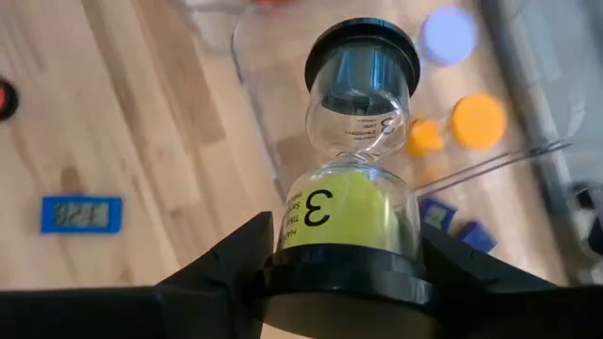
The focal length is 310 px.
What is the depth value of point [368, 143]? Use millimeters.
about 99 mm
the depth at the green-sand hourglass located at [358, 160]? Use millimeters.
about 88 mm
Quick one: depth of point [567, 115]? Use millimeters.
about 345 mm
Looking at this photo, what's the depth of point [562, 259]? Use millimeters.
about 348 mm
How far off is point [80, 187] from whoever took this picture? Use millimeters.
about 290 mm
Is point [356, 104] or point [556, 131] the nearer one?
point [356, 104]
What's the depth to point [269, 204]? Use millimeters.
about 313 mm
